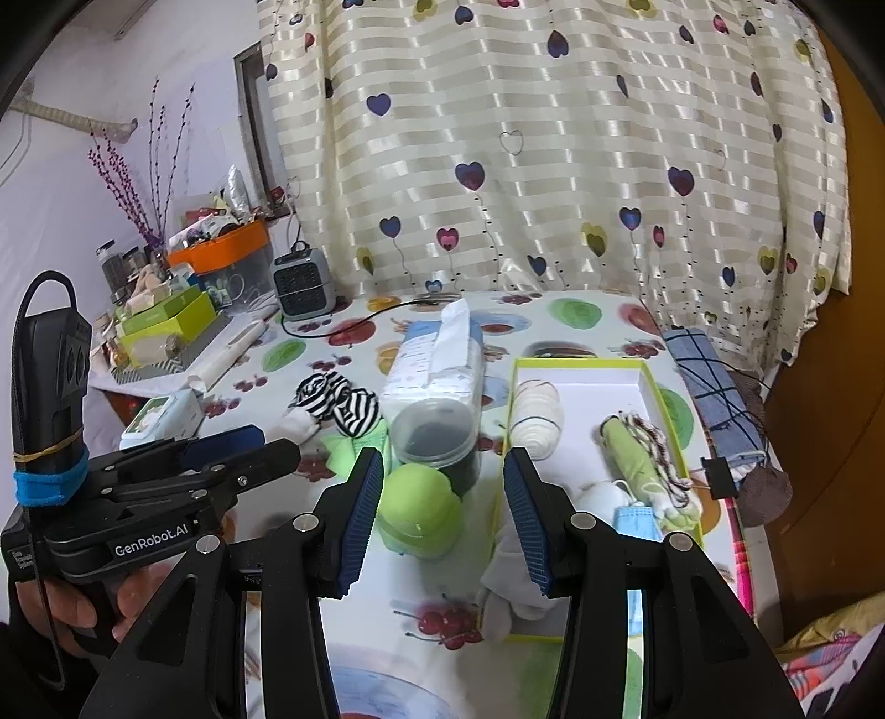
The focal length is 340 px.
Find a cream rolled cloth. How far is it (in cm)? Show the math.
Position in the image: (537, 415)
Opposite edges: (508, 414), (563, 425)
Span in pixels = sqrt((563 - 508)^2 + (425 - 414)^2) = 56 px
True span ≈ 4.8 cm
Distance from the camera = focal length * true span / span in pixels = 340 * 4.8 / 56 = 29.1 cm
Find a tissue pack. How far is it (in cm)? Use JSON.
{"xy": [437, 365], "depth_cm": 29.5}
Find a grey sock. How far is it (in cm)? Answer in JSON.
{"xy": [515, 576], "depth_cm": 15.6}
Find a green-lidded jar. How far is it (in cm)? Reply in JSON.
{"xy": [421, 509], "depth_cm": 20.5}
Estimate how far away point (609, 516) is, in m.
0.186
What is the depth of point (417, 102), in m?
0.523
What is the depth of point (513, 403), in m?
0.308
